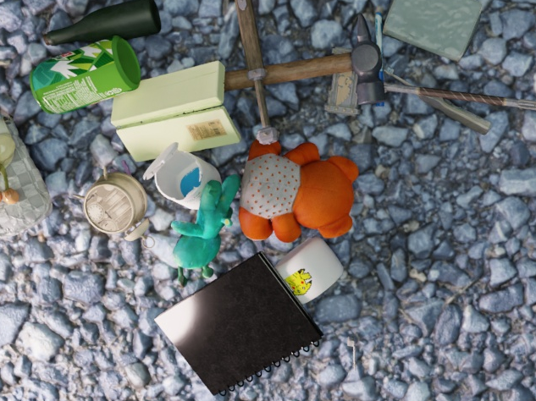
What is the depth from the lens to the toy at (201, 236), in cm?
116.9
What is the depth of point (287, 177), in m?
1.13
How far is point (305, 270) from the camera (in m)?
1.16
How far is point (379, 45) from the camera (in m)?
1.18
